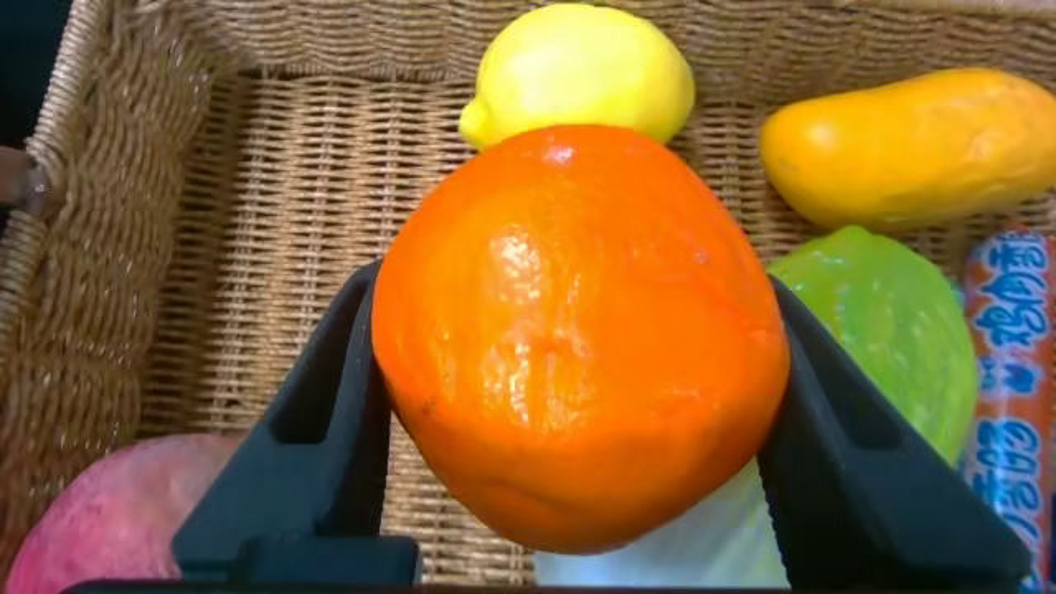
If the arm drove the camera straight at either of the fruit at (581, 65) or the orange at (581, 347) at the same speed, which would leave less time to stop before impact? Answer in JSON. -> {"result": "the orange"}
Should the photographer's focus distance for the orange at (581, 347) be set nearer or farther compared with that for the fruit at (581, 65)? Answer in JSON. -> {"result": "nearer"}
